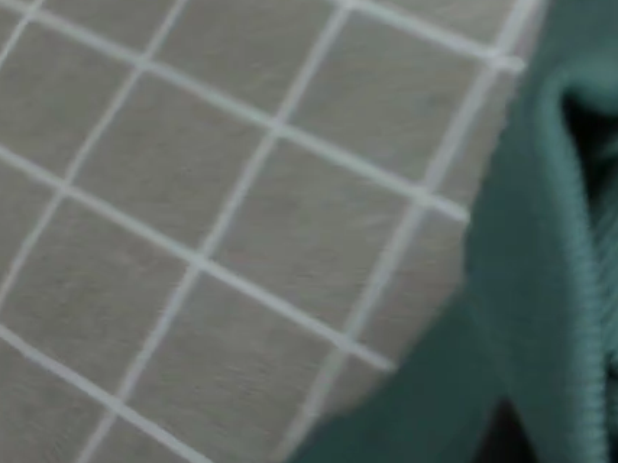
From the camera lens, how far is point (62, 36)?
16.14 inches

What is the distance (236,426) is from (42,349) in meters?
0.068

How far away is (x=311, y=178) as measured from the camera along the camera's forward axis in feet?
1.129

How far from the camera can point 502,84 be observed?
1.065 ft

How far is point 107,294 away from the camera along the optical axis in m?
0.365

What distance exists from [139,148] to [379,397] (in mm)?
114

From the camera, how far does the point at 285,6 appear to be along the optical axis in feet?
1.215

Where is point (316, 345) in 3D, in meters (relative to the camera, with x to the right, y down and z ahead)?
(0.002, 0.027, 0.325)

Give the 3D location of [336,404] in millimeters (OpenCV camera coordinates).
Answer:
(7, 41, 316)

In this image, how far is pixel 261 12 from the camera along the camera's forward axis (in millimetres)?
374

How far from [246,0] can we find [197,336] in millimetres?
98

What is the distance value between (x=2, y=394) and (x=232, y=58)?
107mm

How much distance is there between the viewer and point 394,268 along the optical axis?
321mm

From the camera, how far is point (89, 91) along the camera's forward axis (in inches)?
15.59

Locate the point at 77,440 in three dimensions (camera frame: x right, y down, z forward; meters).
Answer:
(-0.057, 0.052, 0.352)

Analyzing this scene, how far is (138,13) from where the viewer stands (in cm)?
39.7

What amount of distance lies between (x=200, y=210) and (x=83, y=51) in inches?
2.93

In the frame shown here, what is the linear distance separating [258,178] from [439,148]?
0.052 m
